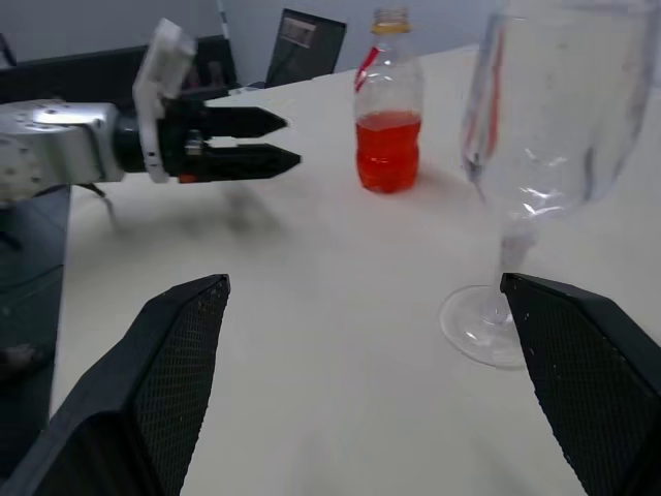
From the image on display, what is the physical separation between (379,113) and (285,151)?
0.297 feet

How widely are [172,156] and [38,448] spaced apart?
0.292 meters

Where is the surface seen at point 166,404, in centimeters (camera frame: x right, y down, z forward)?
(-2.6, 2.6, 6.6)

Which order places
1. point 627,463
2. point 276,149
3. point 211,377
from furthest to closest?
point 276,149, point 211,377, point 627,463

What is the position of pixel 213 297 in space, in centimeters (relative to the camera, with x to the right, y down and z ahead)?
(-2.5, 1.1, 9.2)

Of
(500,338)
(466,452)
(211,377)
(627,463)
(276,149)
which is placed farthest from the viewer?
(276,149)

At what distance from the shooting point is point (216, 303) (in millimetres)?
94

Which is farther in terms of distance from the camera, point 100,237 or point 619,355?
point 100,237

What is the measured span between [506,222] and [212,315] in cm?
15.1

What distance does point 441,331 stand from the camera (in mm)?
259

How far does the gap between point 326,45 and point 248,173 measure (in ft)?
2.155

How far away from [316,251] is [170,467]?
0.889ft

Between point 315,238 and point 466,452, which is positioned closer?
point 466,452

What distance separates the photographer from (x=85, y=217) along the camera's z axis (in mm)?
405

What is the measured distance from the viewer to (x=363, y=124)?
0.356m

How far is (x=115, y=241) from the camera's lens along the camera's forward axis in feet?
1.216

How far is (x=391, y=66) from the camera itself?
338 millimetres

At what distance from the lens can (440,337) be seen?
0.255m

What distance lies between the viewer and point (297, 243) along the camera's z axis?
34.6cm

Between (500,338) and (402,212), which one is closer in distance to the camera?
(500,338)

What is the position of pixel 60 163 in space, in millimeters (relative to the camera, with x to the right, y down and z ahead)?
(-198, -63, 300)

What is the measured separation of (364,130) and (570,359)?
309mm

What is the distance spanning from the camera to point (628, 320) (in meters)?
0.071
